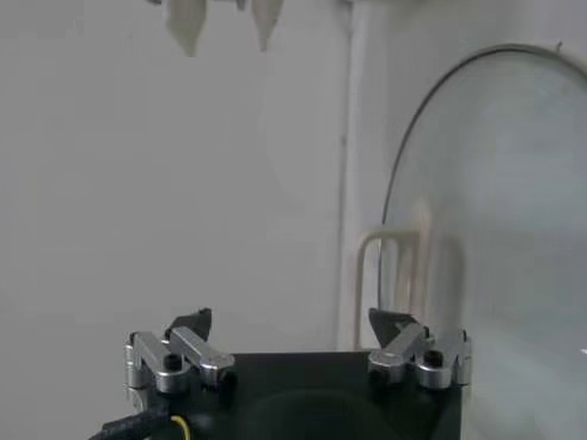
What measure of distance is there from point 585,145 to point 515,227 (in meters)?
0.055

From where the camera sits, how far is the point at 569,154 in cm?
18.3

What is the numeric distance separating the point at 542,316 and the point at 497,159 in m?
0.088

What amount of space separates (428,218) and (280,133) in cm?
33.0

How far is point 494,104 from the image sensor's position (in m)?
0.236

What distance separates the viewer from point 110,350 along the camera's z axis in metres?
0.593

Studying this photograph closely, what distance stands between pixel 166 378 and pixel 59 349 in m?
0.557

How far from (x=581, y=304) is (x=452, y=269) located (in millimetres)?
101

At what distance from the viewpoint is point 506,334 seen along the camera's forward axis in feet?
0.728

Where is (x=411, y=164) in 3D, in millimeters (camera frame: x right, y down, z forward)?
(100, -47, 345)

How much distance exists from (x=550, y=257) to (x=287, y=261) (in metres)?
0.441

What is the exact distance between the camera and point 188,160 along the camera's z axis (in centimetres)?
58.0

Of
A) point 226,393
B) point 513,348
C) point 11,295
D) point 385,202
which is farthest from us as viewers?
point 11,295

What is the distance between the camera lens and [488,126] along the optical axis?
0.240m

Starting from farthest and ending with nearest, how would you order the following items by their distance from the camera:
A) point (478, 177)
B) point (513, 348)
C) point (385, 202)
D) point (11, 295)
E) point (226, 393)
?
point (11, 295) → point (385, 202) → point (478, 177) → point (513, 348) → point (226, 393)

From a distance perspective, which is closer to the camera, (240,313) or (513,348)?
(513,348)

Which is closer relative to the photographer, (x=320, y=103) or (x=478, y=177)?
(x=478, y=177)

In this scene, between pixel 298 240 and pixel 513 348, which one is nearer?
pixel 513 348

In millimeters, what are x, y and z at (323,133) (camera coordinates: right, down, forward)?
(43, -130, 598)

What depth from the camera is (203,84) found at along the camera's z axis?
572mm

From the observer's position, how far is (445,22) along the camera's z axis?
0.947 feet

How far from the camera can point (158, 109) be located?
567 millimetres

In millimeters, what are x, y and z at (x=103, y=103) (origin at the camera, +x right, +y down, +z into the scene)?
(-278, -170, 558)
